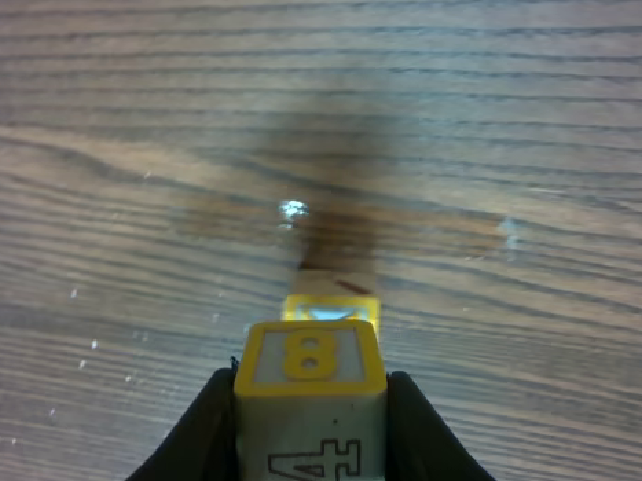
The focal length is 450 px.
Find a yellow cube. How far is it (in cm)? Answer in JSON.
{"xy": [311, 377], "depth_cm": 8.3}
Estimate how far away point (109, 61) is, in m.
0.16
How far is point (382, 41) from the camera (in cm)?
15.6
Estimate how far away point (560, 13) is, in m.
0.15
